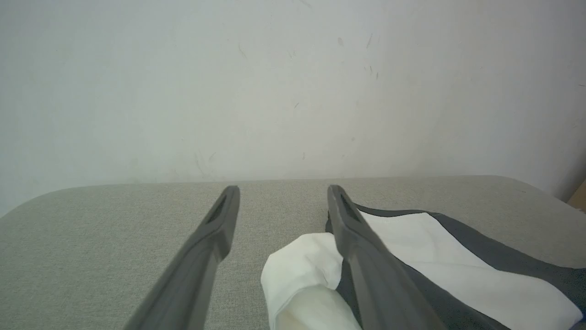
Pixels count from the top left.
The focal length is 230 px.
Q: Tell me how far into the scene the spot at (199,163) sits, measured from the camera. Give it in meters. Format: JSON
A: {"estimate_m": 0.555}
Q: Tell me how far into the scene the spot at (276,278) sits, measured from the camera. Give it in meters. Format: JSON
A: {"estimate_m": 0.189}
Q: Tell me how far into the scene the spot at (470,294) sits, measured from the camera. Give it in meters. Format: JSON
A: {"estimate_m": 0.224}
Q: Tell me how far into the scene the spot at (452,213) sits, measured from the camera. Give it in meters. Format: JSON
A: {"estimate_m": 0.359}
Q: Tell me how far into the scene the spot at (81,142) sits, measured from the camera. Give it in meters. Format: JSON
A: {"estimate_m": 0.487}
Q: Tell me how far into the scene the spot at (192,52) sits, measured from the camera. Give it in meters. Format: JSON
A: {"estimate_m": 0.437}
